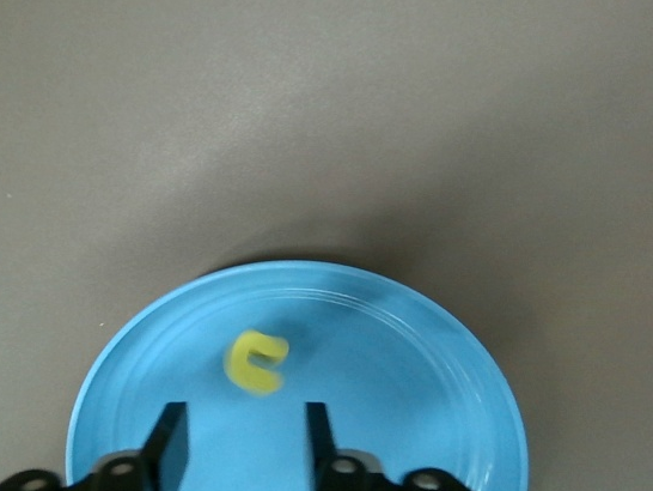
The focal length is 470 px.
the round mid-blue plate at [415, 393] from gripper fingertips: 8.4 centimetres.
